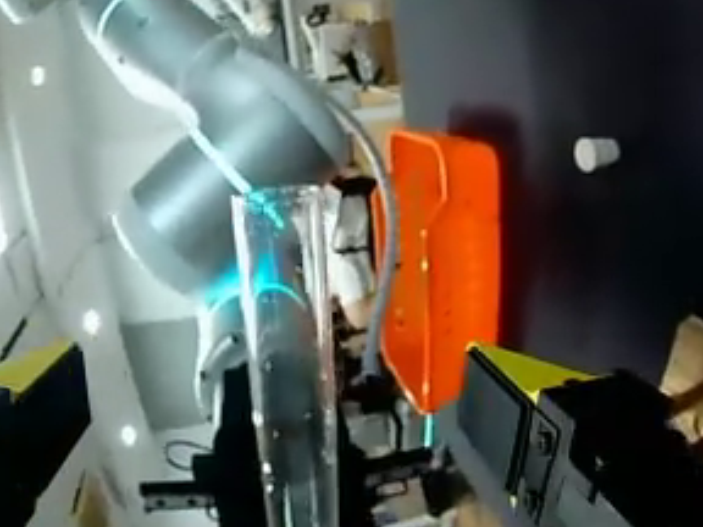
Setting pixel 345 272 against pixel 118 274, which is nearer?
pixel 345 272

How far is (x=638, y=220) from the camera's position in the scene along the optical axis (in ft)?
1.024

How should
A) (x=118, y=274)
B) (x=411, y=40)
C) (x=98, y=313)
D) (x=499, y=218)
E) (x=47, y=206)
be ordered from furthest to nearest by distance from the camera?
(x=118, y=274) > (x=98, y=313) > (x=47, y=206) > (x=411, y=40) > (x=499, y=218)

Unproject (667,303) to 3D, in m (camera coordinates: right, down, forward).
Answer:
(0.208, 0.036, 0.296)

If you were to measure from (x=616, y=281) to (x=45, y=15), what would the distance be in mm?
5114

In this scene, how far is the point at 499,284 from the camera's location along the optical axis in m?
0.524

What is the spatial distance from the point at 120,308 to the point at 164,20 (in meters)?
5.789

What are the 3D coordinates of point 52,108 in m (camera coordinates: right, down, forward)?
(-2.729, -1.350, 4.025)

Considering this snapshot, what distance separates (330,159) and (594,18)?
0.710 feet

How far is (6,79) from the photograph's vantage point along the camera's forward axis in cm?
295.7

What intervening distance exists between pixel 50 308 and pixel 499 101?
4.083 meters

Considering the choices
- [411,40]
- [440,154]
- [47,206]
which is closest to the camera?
[440,154]

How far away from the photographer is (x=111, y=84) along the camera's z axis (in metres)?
4.570

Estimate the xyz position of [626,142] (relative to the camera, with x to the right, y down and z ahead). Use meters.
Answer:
(0.187, -0.070, 0.307)

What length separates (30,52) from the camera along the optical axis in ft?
11.416

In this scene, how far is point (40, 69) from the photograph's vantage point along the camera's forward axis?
3.710 metres

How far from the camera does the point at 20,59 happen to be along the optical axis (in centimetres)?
324.9

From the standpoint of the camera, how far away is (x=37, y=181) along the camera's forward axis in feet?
11.692

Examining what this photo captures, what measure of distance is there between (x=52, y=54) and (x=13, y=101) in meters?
1.261

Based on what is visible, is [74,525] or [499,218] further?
[74,525]

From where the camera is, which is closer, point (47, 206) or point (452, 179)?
point (452, 179)

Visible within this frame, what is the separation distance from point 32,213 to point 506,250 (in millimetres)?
3830

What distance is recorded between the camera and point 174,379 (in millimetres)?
6061
